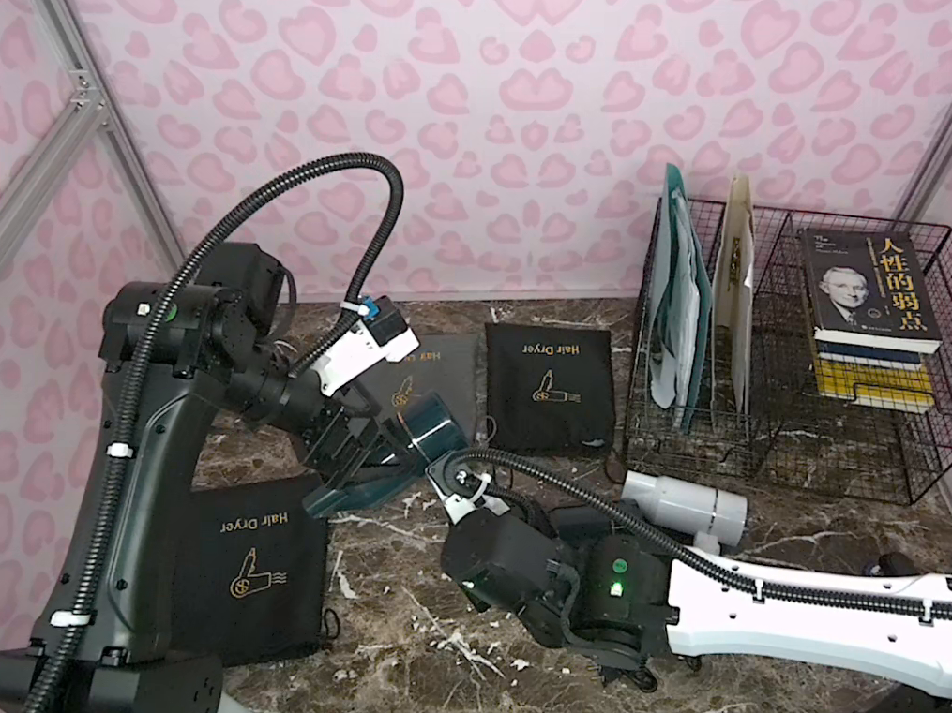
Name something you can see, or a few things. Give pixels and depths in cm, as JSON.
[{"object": "black portrait book", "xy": [868, 289], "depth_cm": 93.4}, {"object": "yellow striped book", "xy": [836, 363], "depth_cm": 98.9}, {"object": "black wire basket", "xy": [884, 326], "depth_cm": 88.3}, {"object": "black pouch at back", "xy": [540, 378], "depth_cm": 111.9}]
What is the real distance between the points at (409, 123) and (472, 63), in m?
0.130
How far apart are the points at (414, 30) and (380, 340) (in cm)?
53.7
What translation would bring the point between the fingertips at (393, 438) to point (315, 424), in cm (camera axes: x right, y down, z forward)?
-5.2, -2.2, -8.6
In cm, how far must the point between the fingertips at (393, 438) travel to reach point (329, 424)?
11.1
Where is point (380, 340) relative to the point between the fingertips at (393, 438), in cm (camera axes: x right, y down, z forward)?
0.1, -9.3, -8.0
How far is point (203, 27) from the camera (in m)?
0.916
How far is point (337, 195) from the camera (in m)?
1.117
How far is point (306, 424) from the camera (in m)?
0.586
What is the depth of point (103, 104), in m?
0.950
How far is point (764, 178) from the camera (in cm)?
109.7
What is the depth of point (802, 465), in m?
1.020
